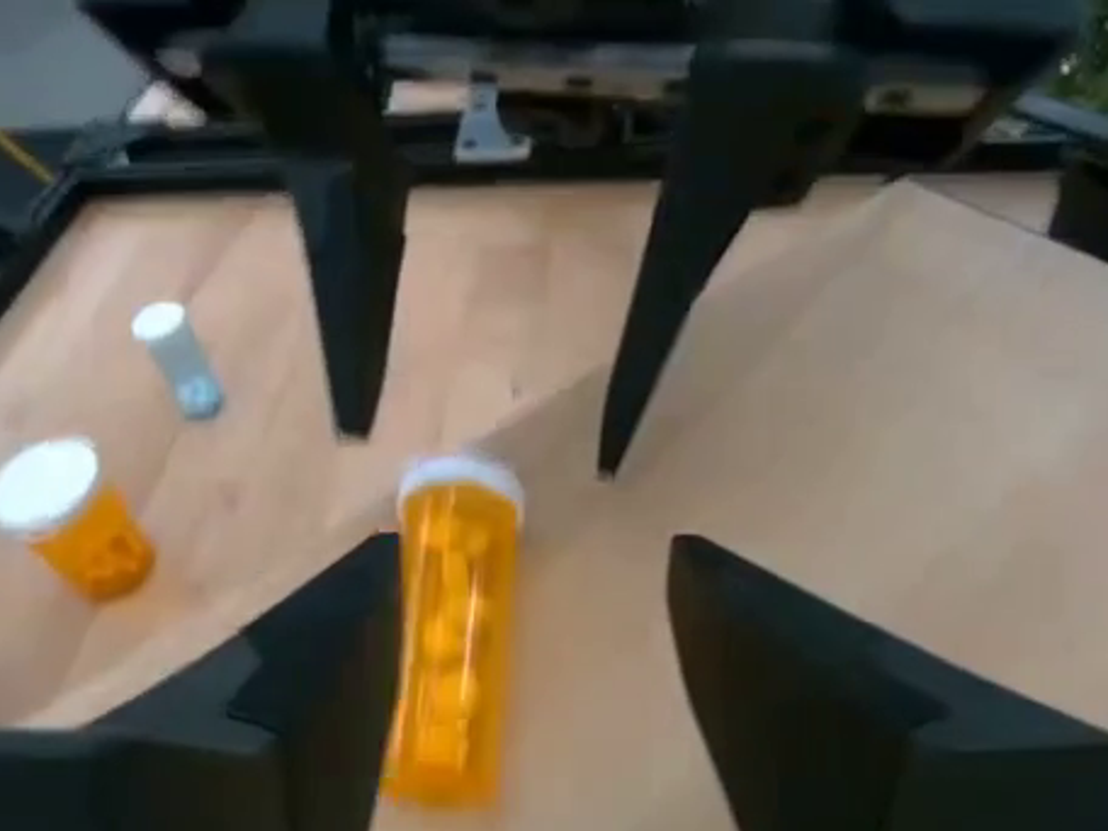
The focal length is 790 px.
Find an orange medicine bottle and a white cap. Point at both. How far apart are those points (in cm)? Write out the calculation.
Orange medicine bottle: pixel (460, 494), depth ≈ 15.8 cm
White cap: pixel (44, 482), depth ≈ 31.1 cm
Gap in the image plane ≈ 16.6 cm
Depth gap = 31.1 − 15.8 = 15.3 cm
Straight-line distance = √(gap in the image plane² + depth gap²) = √(16.6² + 15.3²) = 22.6 cm
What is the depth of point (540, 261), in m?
0.473
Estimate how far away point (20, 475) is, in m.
0.315
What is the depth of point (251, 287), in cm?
49.0
